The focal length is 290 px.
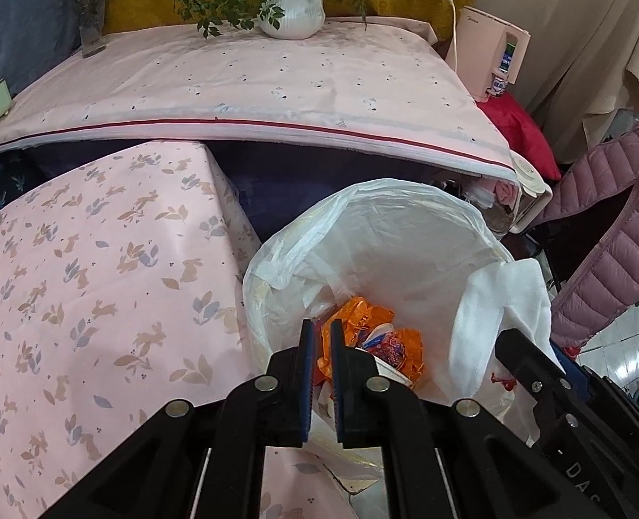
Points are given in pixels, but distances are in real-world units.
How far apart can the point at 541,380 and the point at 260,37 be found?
767 millimetres

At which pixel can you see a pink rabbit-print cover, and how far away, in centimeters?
(75,304), 19.5 centimeters

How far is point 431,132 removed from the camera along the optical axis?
32.3 centimetres

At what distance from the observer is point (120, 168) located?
0.976 feet

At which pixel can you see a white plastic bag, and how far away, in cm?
(382, 214), 29.7 cm

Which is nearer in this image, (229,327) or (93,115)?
(229,327)

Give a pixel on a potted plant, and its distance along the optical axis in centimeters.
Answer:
(293,12), 46.4 centimeters

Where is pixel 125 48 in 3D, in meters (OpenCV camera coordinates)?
(-0.590, -0.631, 0.550)

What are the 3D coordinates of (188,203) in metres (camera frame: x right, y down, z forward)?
(-0.133, -0.056, 0.271)

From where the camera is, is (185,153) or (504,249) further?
(185,153)

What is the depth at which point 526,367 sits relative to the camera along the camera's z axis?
100mm

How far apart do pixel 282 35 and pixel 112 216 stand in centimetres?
55.2

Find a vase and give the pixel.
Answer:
[92,16]

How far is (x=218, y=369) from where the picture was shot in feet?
0.61

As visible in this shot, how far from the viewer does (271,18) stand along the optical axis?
18.53 inches

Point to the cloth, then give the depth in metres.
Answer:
[500, 304], 0.123 metres

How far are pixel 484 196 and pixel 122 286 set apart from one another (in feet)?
1.56

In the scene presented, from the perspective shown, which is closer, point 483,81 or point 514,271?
point 514,271

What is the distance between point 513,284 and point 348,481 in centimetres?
37.7

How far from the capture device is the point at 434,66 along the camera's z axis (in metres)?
0.52

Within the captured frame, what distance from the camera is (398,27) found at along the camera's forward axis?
651 mm

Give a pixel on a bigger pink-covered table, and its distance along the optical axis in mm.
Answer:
[250,82], 371 mm

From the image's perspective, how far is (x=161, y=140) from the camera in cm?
33.8
